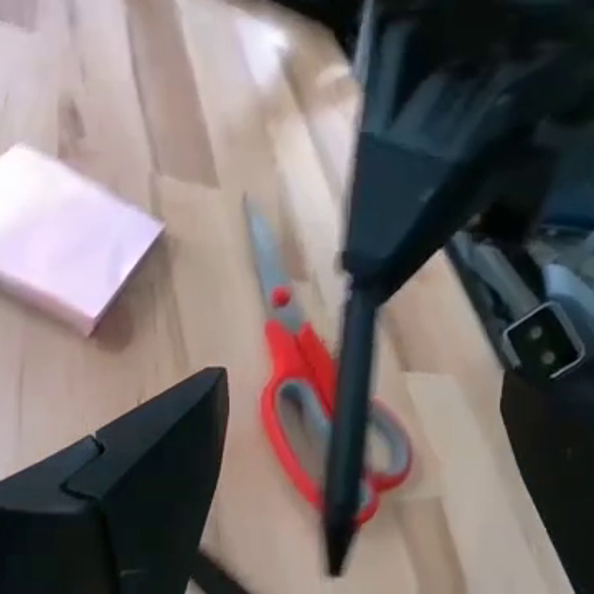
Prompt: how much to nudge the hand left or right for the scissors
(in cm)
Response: Left by 2.2 centimeters.

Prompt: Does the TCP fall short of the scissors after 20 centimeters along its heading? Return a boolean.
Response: False

